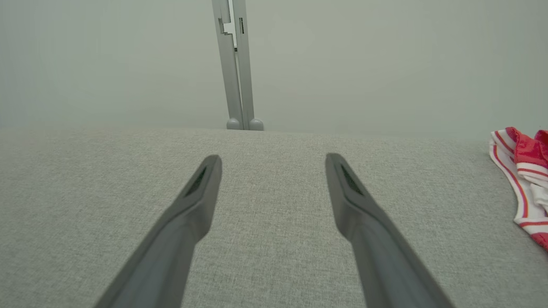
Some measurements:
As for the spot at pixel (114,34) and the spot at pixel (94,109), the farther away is the spot at pixel (94,109).
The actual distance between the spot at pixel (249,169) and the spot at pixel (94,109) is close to 28.8 in.
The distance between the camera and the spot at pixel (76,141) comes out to 14.9 in.
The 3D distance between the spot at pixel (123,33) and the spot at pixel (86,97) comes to 10.1 in.
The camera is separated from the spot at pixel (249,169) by 11.7 in.
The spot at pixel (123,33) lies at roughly 25.1 in from the camera.
